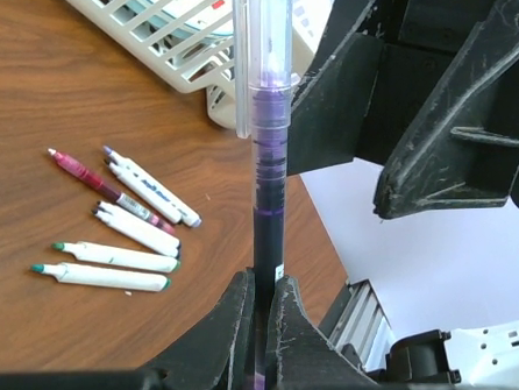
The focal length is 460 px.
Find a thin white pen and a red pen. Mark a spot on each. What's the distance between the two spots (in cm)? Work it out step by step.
Thin white pen: pixel (119, 225), depth ≈ 34.4 cm
Red pen: pixel (65, 161), depth ≈ 32.2 cm
Offset across the image ≈ 5.5 cm
Depth offset = 34.4 - 32.2 = 2.2 cm
Distance = sqrt(offset across the image^2 + depth offset^2) = sqrt(5.5^2 + 2.2^2) = 5.9 cm
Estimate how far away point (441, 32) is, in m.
0.176
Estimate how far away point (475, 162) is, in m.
0.169
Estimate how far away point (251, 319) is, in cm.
10.3
